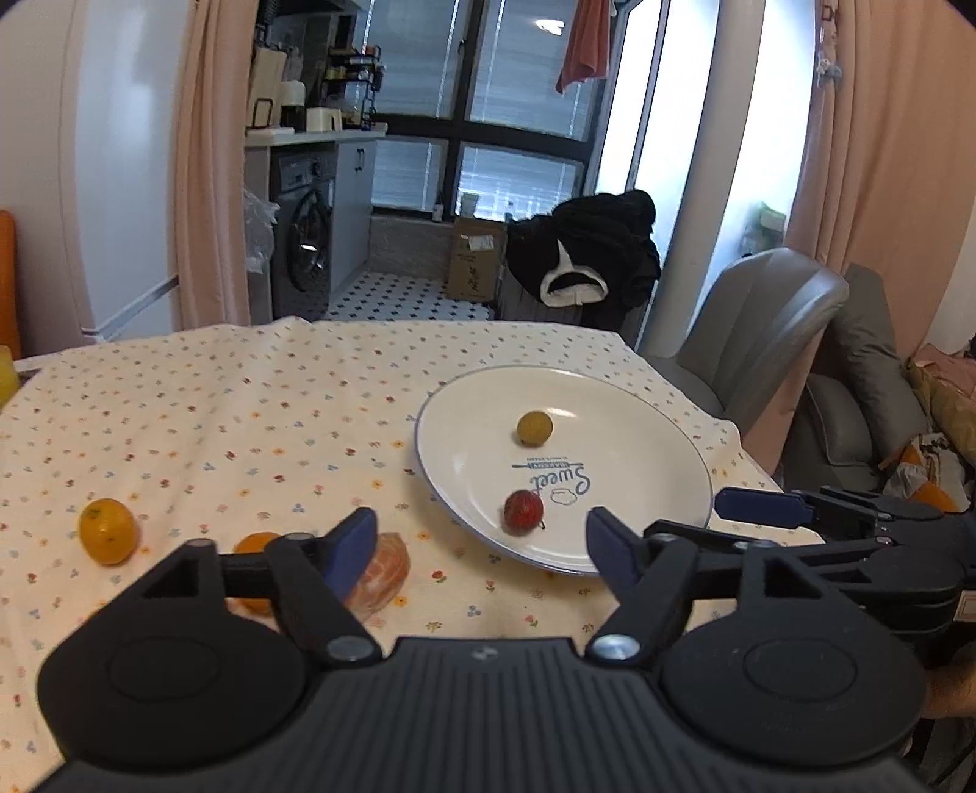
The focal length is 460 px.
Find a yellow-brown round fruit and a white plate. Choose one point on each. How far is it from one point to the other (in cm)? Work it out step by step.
Yellow-brown round fruit: pixel (534, 427), depth ≈ 33.2 cm
White plate: pixel (634, 427), depth ≈ 35.6 cm
Difference across the image ≈ 8.6 cm
Depth difference = 35.6 - 33.2 = 2.4 cm
Straight-line distance = sqrt(difference across the image^2 + depth difference^2) = sqrt(8.6^2 + 2.4^2) = 8.9 cm
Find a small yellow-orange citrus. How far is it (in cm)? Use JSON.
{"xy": [106, 531], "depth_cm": 18.1}
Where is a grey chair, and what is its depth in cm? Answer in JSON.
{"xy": [762, 330], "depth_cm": 95.9}
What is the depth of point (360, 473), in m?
0.296
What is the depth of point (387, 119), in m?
2.308
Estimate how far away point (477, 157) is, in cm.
245.3
